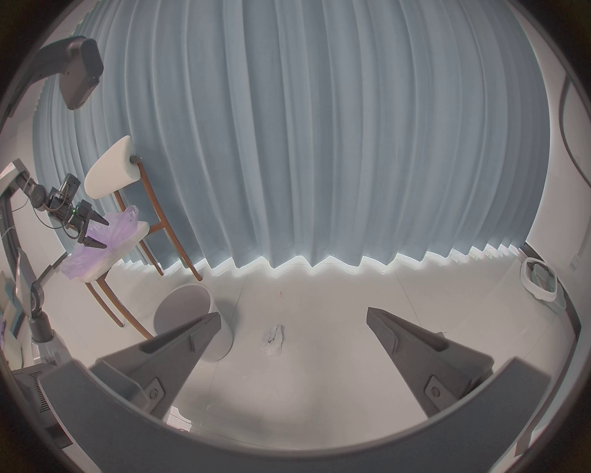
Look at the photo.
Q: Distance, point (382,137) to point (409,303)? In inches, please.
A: 30.7 in
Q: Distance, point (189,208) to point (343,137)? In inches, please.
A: 33.0 in
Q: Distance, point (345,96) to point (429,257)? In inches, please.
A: 43.9 in
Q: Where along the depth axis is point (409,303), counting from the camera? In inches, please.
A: 26.0 in
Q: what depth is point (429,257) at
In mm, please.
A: 923 mm
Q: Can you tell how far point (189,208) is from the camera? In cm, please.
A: 77.0 cm
